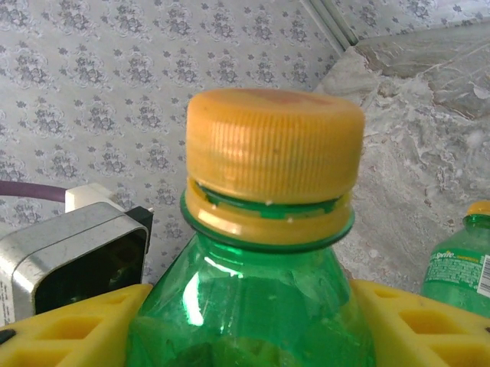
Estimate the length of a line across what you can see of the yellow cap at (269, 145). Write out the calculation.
Physical size: about 3.8 cm
Edges: (186, 140), (361, 151)
Size in the image = sqrt((361 - 186)^2 + (151 - 140)^2) = 175 px
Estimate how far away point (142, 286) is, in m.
0.086
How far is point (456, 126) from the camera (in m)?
0.356
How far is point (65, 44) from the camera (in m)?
0.495
